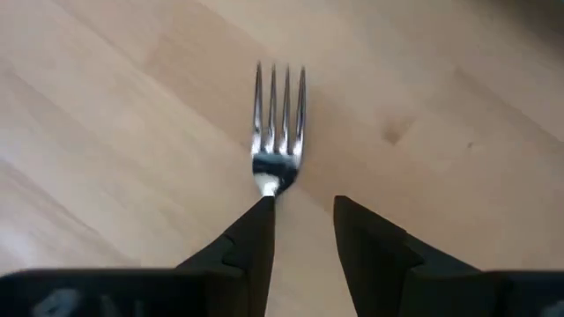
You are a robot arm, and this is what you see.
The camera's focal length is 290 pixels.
distance from camera to the spot at x=309, y=76: 14.0 cm.
closer to camera (the spot at x=68, y=217 vs the spot at x=402, y=47): The spot at x=402, y=47.
depth of the spot at x=64, y=209: 16.3 cm.
the spot at x=284, y=179 z-depth: 14.3 cm.
the spot at x=435, y=250 distance from the spot at x=402, y=47: 10.3 cm.
the spot at x=364, y=257 distance from viewpoint: 7.5 cm.
the spot at x=435, y=250 depth estimate: 6.4 cm.
